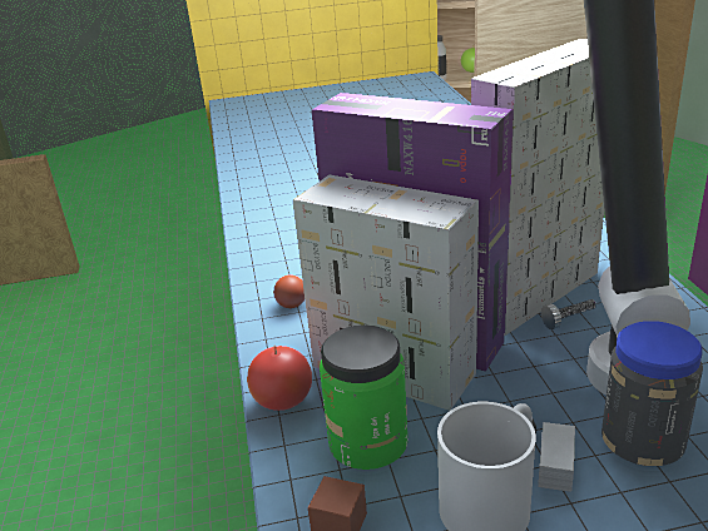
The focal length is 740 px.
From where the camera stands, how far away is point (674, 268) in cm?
244.3

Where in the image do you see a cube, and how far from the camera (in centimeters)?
(337, 511), 59.1 centimeters

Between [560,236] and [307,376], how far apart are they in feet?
1.111

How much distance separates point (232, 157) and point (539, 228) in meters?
0.751

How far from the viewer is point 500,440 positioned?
2.063ft

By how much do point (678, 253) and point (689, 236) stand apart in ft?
0.476

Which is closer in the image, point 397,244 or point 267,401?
point 397,244

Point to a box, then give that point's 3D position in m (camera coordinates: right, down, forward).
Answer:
(394,276), at (0.038, 0.010, 0.694)

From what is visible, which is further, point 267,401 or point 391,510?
point 267,401

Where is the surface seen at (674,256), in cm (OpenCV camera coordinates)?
(109.3, -3.2, 251.3)

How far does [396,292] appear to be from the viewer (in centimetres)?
70.2

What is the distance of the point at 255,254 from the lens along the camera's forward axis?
105.7cm

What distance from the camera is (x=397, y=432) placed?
66.5cm

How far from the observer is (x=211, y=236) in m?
2.902

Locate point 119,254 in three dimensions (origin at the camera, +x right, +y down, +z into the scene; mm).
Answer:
(-897, -41, 2820)

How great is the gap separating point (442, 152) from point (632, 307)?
0.225 m

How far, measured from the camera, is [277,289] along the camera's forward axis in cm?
90.7

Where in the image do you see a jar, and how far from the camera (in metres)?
[364, 396], 0.627 metres

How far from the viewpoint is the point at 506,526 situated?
0.585 m

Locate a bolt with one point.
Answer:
(557, 316)
